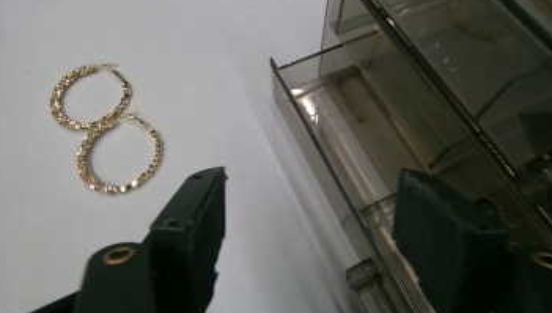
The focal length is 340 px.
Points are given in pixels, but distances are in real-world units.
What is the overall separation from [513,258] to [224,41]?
0.186 m

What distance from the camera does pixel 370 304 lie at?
0.142 meters

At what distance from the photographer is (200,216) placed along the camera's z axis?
0.075 m

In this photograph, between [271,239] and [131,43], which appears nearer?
[271,239]

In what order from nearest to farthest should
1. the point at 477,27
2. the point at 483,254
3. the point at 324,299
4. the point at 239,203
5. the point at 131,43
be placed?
the point at 483,254 < the point at 477,27 < the point at 324,299 < the point at 239,203 < the point at 131,43

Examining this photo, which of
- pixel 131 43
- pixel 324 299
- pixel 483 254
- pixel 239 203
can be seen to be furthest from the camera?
pixel 131 43

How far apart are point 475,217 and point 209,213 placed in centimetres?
5.8

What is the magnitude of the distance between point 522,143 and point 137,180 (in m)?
0.157

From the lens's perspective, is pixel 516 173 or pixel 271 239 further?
pixel 271 239

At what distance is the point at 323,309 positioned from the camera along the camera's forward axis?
142 millimetres

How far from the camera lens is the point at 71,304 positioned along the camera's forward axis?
6.4 centimetres

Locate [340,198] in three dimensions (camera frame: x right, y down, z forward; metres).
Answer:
(0.029, 0.019, 0.153)

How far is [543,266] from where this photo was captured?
0.197 feet

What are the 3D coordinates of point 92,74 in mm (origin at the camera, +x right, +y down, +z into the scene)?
(-108, -48, 202)

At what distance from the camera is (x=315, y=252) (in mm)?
153

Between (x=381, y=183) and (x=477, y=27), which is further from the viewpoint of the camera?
(x=381, y=183)

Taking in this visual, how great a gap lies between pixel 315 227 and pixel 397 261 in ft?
0.125

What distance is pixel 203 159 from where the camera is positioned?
0.175m

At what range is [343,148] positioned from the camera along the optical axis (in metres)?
0.174

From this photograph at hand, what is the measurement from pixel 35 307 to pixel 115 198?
5.7 cm

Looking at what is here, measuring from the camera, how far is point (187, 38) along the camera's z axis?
0.690 ft

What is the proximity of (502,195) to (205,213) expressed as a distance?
0.083m

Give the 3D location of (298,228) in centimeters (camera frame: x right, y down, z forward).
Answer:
(1.0, 3.4, 15.8)
